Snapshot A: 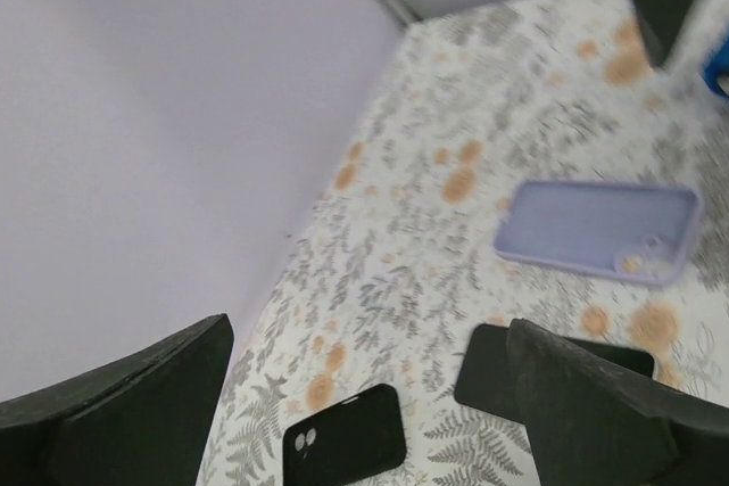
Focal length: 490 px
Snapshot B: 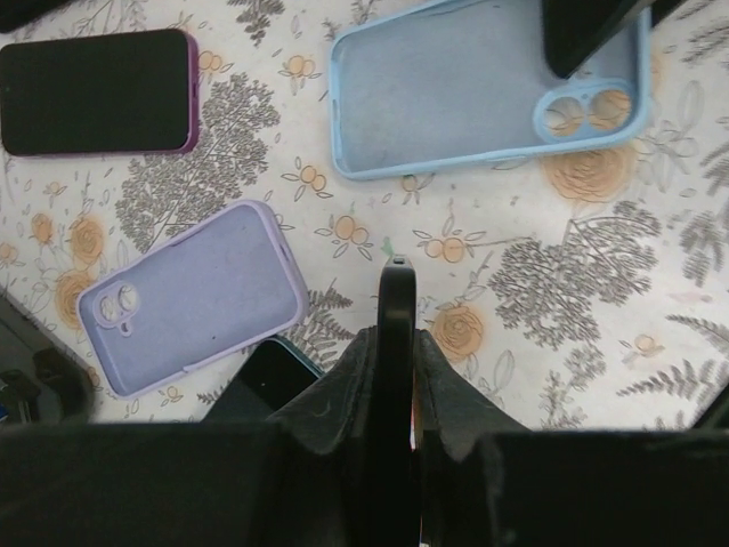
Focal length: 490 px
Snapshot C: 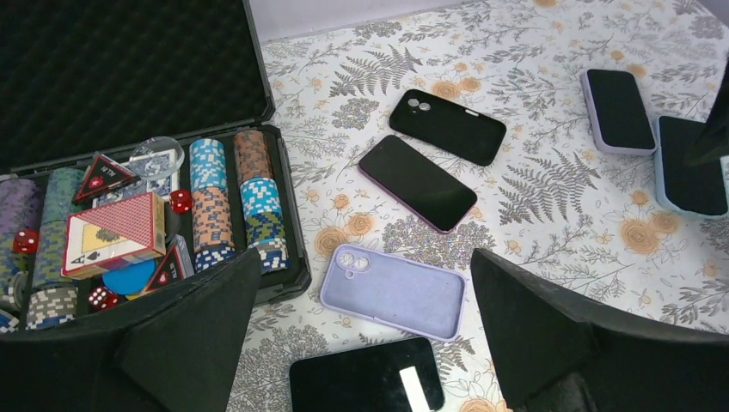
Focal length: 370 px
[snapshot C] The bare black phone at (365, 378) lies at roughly 14.3 inches from the camera.
